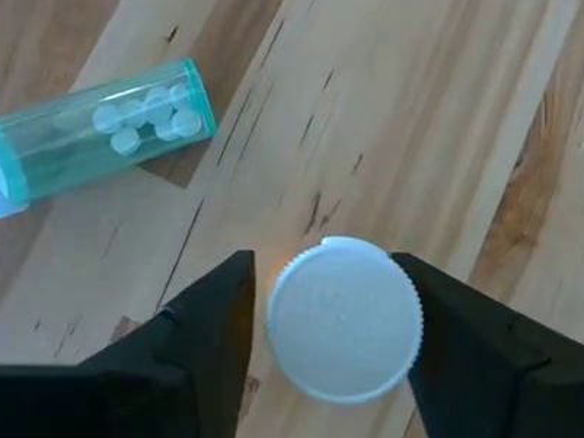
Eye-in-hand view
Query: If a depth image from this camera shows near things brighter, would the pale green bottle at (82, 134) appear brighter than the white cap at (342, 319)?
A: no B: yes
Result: A
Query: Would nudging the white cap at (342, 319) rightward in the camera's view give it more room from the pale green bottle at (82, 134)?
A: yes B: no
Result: A
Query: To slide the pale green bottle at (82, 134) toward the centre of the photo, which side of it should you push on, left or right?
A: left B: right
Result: A
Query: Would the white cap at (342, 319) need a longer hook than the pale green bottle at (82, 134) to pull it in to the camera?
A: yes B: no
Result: B
